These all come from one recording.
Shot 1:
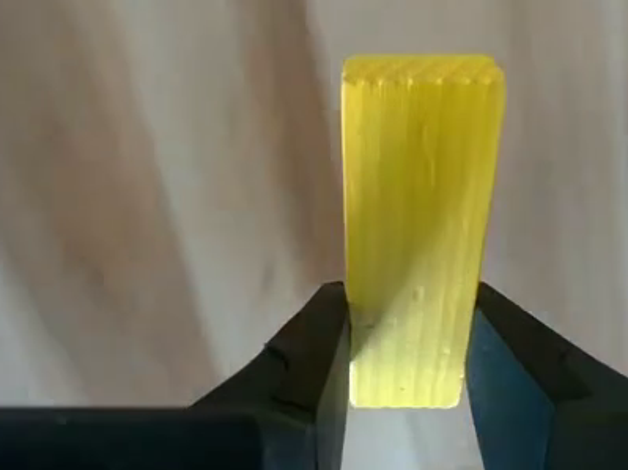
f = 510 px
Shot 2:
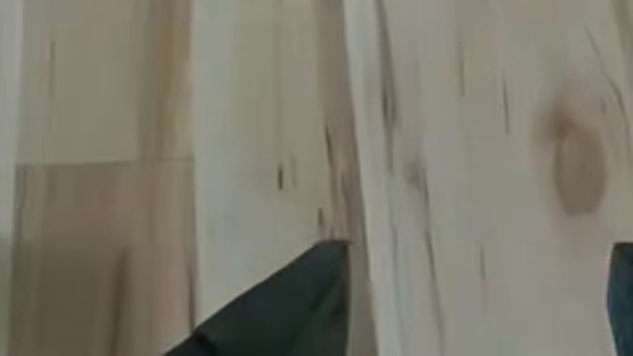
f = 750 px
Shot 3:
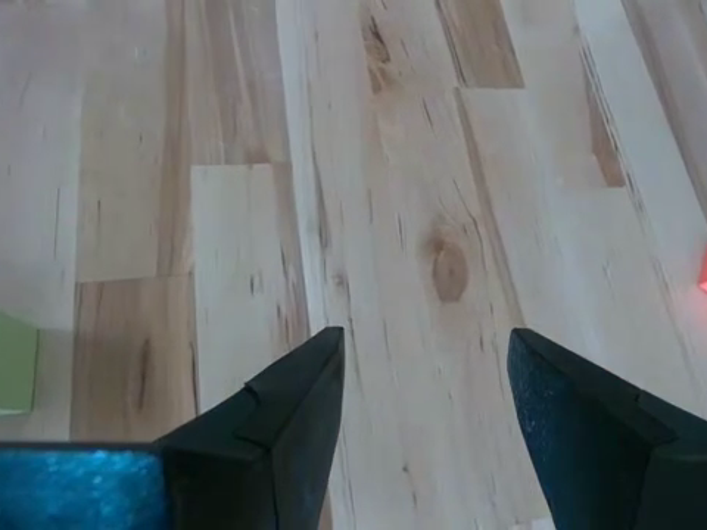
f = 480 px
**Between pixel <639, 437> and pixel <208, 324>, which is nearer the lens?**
pixel <639, 437>

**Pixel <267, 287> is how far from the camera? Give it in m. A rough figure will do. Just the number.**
0.20

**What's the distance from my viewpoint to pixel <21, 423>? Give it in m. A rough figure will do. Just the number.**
0.17

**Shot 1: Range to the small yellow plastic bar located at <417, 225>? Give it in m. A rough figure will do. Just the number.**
0.08

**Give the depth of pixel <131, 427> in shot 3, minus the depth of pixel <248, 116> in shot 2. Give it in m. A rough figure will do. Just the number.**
-0.03

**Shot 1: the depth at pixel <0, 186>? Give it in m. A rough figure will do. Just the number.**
0.12

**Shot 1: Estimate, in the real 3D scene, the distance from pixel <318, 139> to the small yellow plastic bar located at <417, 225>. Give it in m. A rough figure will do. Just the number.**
0.05

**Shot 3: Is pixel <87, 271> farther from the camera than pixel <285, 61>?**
no

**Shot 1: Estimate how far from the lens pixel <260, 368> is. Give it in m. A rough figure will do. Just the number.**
0.07

